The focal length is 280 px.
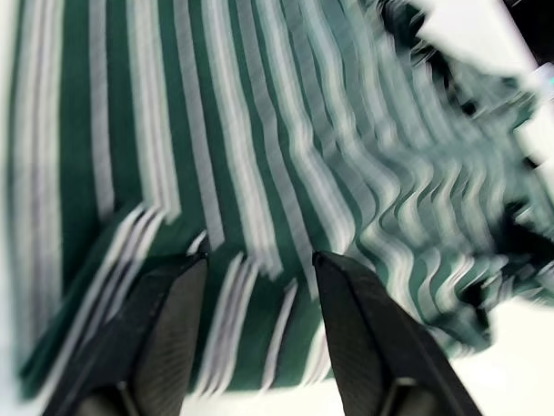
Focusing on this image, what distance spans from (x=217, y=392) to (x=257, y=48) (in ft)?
0.57

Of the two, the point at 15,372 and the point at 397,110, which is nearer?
the point at 15,372

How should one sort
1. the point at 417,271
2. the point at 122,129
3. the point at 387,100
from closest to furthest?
1. the point at 122,129
2. the point at 417,271
3. the point at 387,100

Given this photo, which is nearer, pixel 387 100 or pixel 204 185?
pixel 204 185

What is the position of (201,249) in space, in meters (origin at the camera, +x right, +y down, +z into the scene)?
(-0.027, 0.015, 0.098)

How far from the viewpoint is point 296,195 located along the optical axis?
136 millimetres

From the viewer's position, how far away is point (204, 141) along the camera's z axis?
12.6 centimetres

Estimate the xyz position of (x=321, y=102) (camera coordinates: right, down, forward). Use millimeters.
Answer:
(26, -61, 167)

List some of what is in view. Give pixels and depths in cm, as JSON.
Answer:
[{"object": "hem", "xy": [237, 279], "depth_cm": 10.1}]

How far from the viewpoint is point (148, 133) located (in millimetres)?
113

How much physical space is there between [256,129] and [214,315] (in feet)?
0.30

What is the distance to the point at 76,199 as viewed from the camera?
0.293ft

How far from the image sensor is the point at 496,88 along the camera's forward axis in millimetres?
344

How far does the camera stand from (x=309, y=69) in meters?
0.17

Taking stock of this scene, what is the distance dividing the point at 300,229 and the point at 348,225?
30 mm

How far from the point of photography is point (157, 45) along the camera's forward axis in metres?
0.13

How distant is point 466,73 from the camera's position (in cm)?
32.1

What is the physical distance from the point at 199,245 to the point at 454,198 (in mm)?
200
